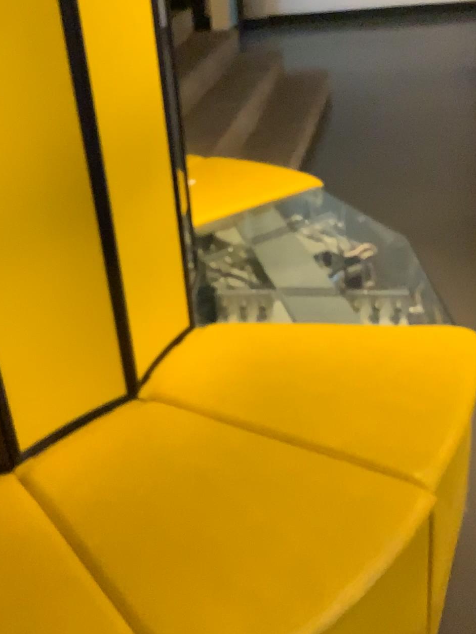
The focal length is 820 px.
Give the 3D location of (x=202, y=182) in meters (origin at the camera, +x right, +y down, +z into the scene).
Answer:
(-0.11, -0.43, 2.59)

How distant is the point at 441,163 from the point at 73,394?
307 centimetres

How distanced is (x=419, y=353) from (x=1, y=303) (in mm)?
774

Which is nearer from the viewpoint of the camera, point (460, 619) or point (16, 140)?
point (16, 140)

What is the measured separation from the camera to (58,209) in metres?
1.34

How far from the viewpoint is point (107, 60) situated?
138cm

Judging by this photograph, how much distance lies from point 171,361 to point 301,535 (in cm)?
56

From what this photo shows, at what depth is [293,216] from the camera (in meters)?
2.45

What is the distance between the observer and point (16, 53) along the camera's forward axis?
1.21 metres

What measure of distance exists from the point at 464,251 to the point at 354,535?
2.21 metres

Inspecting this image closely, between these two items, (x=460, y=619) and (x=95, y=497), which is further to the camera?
(x=460, y=619)

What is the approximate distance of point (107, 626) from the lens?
42.2 inches

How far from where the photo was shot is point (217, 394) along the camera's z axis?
1533mm

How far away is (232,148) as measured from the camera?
3.99m

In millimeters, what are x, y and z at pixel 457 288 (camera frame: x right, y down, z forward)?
(767, -99, 2908)

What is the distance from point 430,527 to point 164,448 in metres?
0.46

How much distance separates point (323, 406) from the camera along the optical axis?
1470mm

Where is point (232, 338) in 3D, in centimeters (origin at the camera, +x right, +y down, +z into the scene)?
(-1, 4, 171)

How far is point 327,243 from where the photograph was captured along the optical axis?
2288 millimetres

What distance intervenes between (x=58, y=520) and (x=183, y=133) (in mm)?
2801
